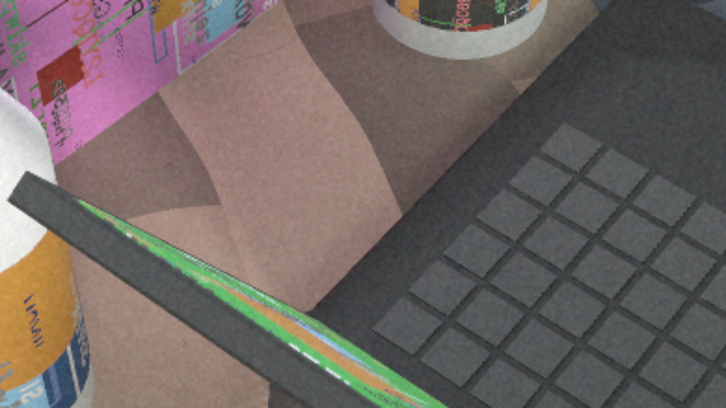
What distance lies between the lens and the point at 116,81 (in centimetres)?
59.8

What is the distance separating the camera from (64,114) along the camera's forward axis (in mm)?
586

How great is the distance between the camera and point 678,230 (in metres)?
0.570

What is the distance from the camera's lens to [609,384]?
531 mm
